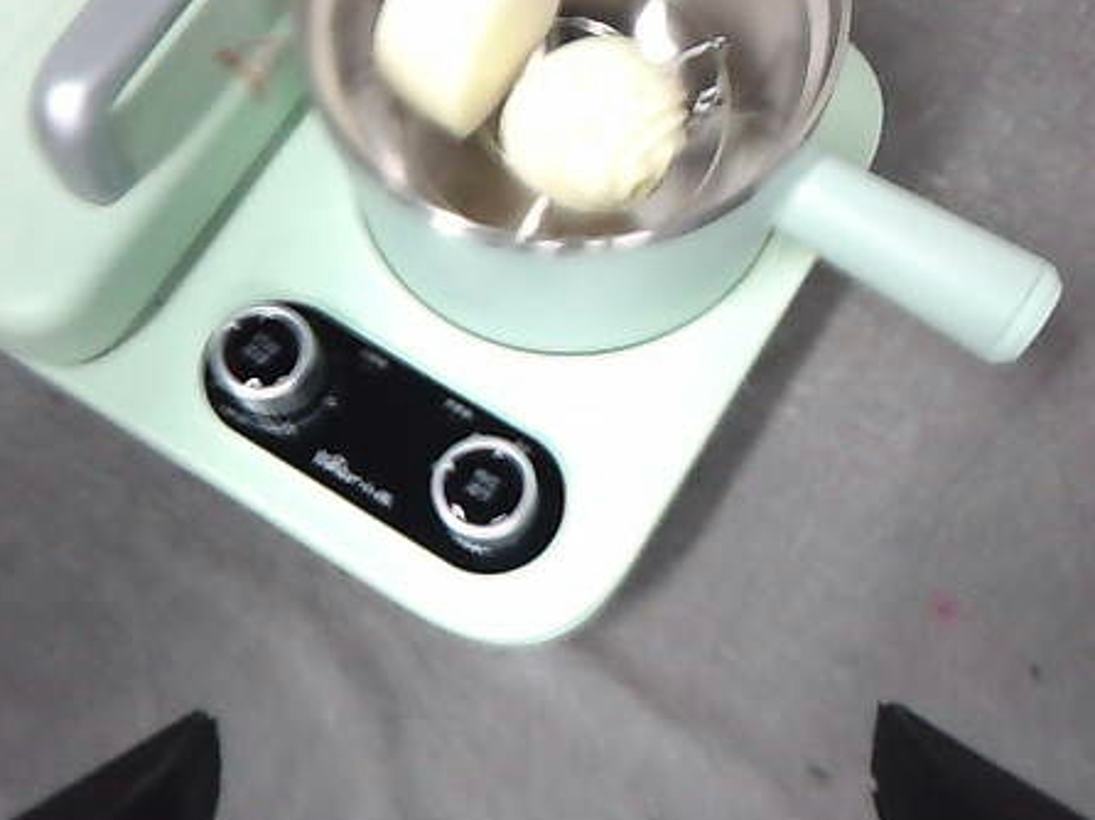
the white ridged shell at pixel [592, 121] how wide
Roughly is fine.
5 cm
how far apart the smooth cream block at pixel [470, 20] and the white ridged shell at pixel [592, 121]
Roughly is fine.
5 cm
